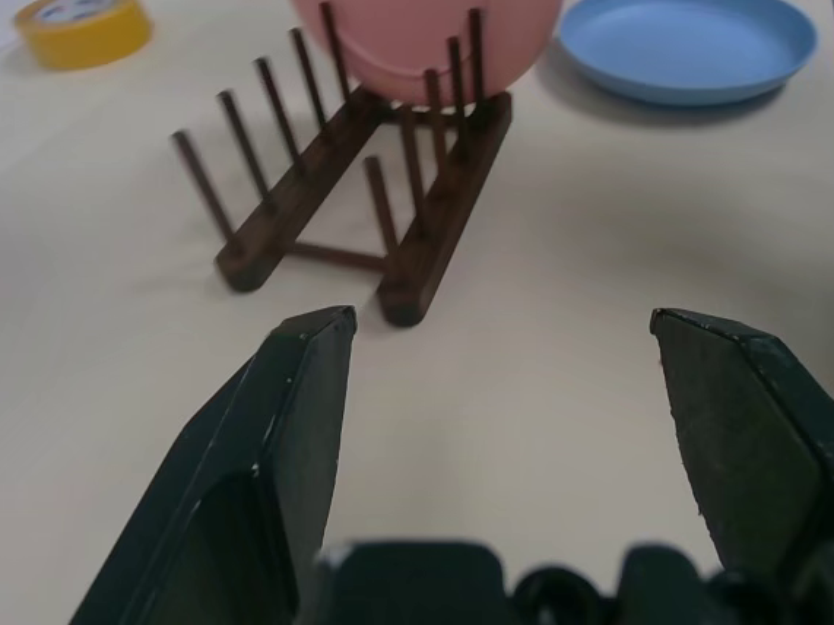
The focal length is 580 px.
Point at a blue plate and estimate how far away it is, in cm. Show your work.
Location: (688, 38)
Edge pixels: (558, 43), (815, 43)
Apparent size = 815 − 558 = 257 px
Real size ≈ 18.6 cm
Distance = focal length × real size ÷ apparent size = 580 × 18.6 ÷ 257 = 42.0 cm
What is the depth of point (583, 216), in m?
0.34
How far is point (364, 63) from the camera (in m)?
0.36
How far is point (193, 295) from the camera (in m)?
0.32
